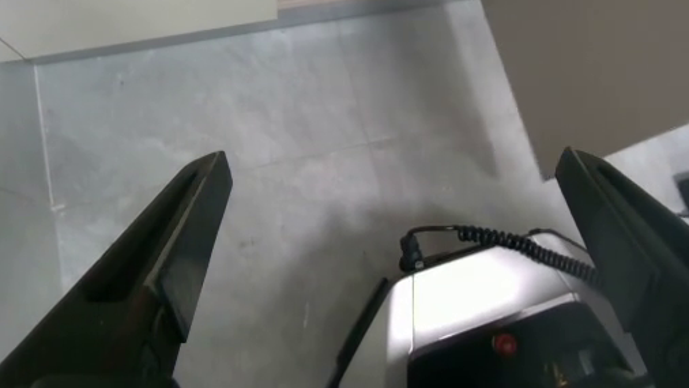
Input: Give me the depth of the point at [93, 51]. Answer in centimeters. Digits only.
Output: 75.6
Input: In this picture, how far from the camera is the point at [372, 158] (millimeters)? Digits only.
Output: 817
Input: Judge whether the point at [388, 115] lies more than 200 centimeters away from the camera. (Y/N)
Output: N
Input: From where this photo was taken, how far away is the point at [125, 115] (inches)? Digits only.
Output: 30.3
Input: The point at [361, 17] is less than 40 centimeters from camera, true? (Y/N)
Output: N
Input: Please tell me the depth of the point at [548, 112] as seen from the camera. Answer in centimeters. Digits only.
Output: 67.7
